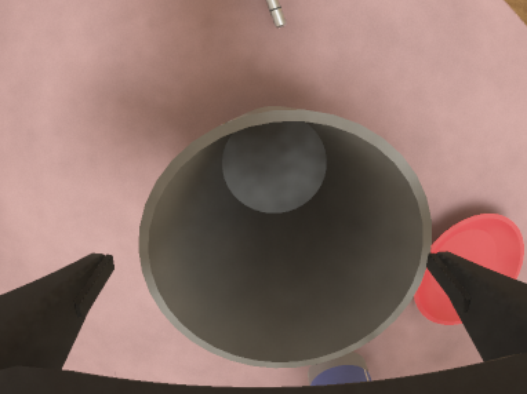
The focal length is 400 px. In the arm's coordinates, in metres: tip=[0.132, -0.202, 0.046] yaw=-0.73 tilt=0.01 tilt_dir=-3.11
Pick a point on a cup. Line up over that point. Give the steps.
Cup: at (284, 237)
Where the gripper would land: (265, 156)
Offset right in the image ~ 0.009 m
Offset up in the image ~ -0.036 m
Image right, in the arm's axes = (cos(yaw), sin(yaw)) = (cos(-0.73), sin(-0.73)) = (0.745, -0.667)
Image up, in the arm's axes = (-sin(yaw), cos(yaw)) = (0.667, 0.745)
Move = offset right * image right + offset up * image up = 0.009 * (0.745, -0.667) + (-0.036) * (0.667, 0.745) = (-0.017, -0.033) m
New position = tip + move = (0.132, -0.202) + (-0.017, -0.033) = (0.115, -0.235) m
Distance to move = sqrt((-0.017)**2 + (-0.033)**2) = 0.037 m
Lined up before moving (within 0.02 m)? 0.037 >= 0.02, so no
